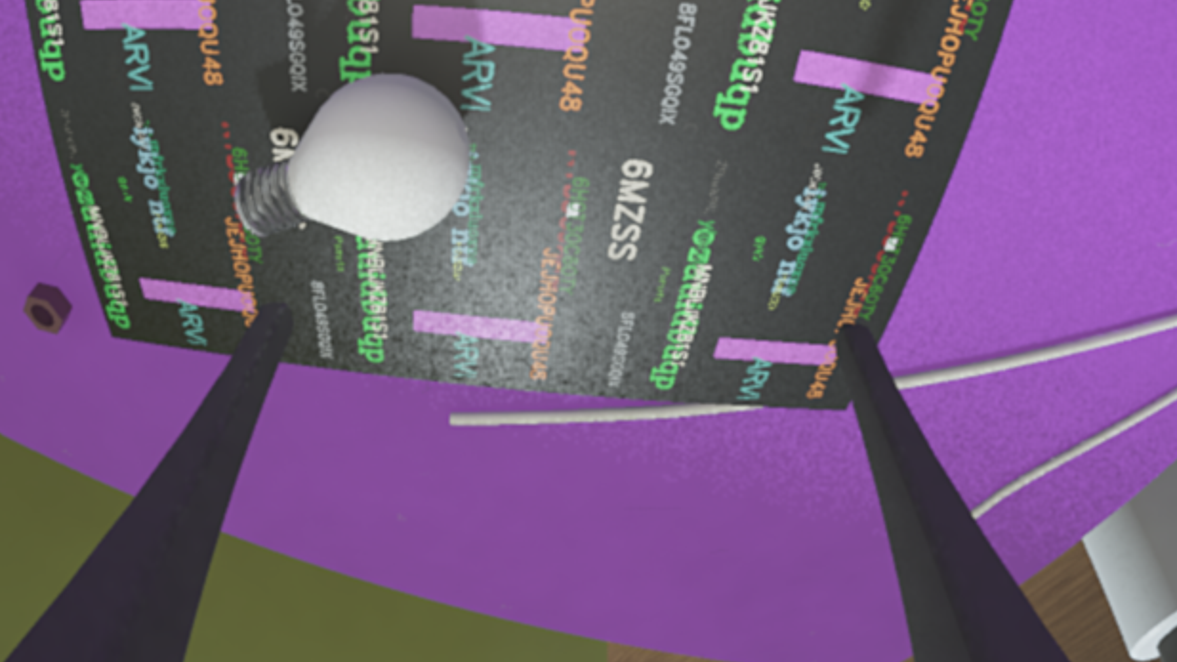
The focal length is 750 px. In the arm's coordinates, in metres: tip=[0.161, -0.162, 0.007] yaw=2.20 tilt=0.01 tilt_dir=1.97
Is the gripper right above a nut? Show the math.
Nut: pixel (42, 313)
Where the gripper would land: (566, 224)
Gap right in the image: about -0.150 m
Gap up in the image: about -0.045 m
Image right, in the arm's axes = (cos(yaw), sin(yaw)) = (cos(2.20), sin(2.20)) = (-0.589, 0.808)
Image up, in the arm's axes = (-sin(yaw), cos(yaw)) = (-0.808, -0.589)
Move = gap right * image right + gap up * image up = -0.150 * (-0.589, 0.808) + (-0.045) * (-0.808, -0.589) = (0.125, -0.095) m
Goal = tip + move = (0.161, -0.162) + (0.125, -0.095) = (0.286, -0.257) m
Distance to move = sqrt(0.125^2 + (-0.095)^2) = 0.157 m
Lined up (within 0.02 m)? 0.157 >= 0.02, so no
